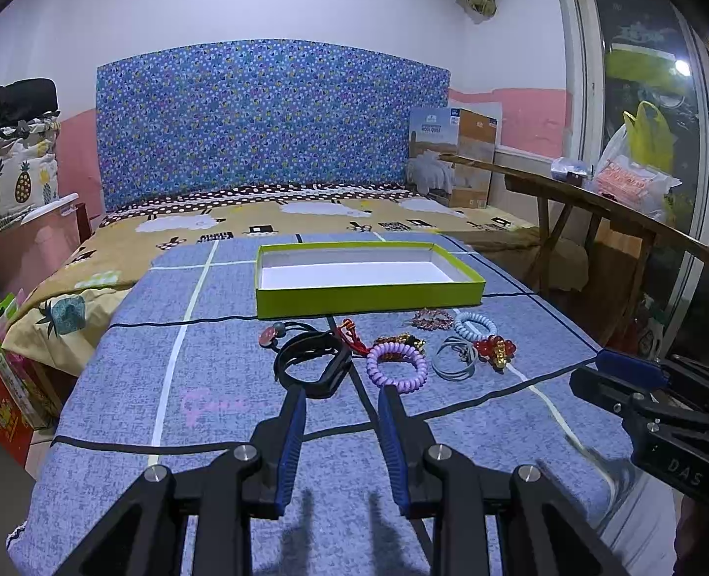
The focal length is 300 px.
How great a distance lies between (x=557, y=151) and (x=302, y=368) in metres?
1.556

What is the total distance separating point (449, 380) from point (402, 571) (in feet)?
0.548

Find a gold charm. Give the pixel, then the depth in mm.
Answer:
(495, 352), 261 mm

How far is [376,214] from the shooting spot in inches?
44.43

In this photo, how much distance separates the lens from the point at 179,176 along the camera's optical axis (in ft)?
4.115

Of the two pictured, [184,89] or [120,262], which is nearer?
[120,262]

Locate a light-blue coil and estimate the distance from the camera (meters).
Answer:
(476,325), 0.336 meters

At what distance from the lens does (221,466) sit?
0.064 meters

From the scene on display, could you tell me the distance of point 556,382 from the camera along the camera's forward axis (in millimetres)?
242

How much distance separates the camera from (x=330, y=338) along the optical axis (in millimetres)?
262

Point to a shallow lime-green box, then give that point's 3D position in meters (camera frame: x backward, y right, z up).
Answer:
(370, 300), at (-0.331, 0.017, -0.014)

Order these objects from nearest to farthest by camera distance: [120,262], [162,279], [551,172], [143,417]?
[143,417] → [162,279] → [120,262] → [551,172]

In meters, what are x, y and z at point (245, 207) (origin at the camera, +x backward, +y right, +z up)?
(-1.134, -0.431, 0.329)

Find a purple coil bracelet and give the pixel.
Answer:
(397,367)

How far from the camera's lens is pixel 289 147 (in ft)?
4.649

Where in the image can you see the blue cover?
[148, 372]

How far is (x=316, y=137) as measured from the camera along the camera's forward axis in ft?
4.731

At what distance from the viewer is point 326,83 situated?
1.323m

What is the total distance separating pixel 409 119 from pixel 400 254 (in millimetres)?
1444

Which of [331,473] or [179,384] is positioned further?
[179,384]

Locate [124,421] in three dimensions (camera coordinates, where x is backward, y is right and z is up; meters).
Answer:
(-0.161, -0.171, -0.095)

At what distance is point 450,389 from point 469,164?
65.1 cm

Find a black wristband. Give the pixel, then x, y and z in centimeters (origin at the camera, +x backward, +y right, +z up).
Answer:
(313, 362), at (-25.4, -3.5, -6.4)
